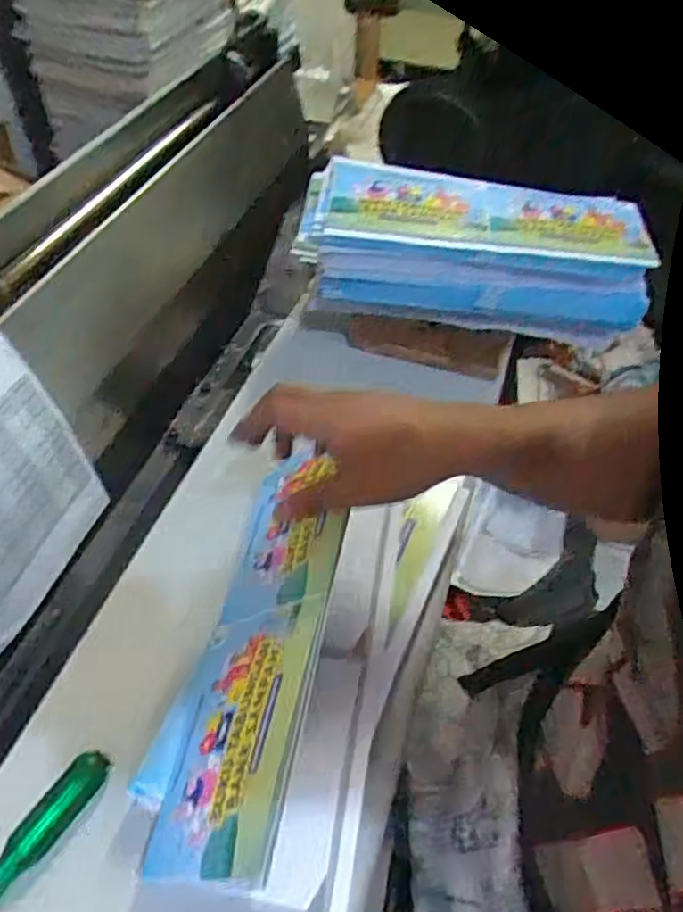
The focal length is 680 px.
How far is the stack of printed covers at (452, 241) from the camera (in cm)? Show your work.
Edge pixels: (299, 227), (646, 281)
Real size ≈ 34.8 cm
Size in the image = √((646 - 299)² + (281 - 227)²) = 351 px
Depth = focal length × real size / size in the image = 680 × 34.8 / 351 = 67.4 cm
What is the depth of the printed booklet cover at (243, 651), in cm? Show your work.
Edge pixels: (301, 444), (199, 883)
Real size ≈ 29.2 cm
Size in the image = √((301 - 199)² + (883 - 444)²) = 451 px
Depth = focal length × real size / size in the image = 680 × 29.2 / 451 = 44.0 cm
